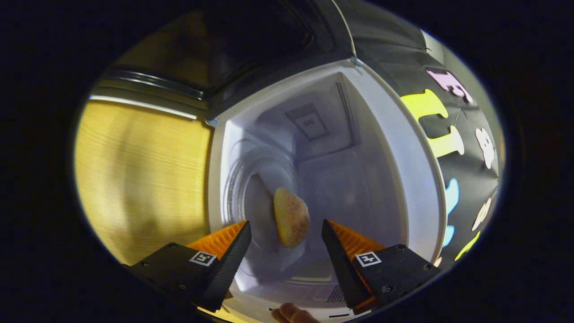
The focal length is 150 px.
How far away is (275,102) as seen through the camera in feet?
0.602

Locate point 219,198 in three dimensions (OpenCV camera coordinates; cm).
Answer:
(-8.6, 4.8, 15.9)

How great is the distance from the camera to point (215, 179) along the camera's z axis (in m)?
0.171

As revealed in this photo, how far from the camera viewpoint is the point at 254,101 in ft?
0.581

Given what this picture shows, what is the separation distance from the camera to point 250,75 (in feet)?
0.457

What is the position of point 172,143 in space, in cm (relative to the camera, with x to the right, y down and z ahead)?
(-16.0, -3.4, 14.7)

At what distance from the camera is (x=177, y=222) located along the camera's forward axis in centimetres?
12.3

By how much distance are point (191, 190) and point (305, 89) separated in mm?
218

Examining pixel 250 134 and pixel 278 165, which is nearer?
pixel 250 134

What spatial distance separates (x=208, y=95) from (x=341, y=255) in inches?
9.70

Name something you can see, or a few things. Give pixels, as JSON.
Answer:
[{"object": "glass turntable", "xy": [250, 202]}, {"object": "round bread bun", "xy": [291, 217]}]

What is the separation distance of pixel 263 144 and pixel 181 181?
16.0cm

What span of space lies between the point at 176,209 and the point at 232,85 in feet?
0.640

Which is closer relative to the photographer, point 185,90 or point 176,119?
point 185,90

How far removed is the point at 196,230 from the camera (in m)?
0.143

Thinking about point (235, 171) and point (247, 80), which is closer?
point (247, 80)

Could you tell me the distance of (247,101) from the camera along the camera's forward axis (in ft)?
0.583

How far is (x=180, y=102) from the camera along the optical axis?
0.137 meters
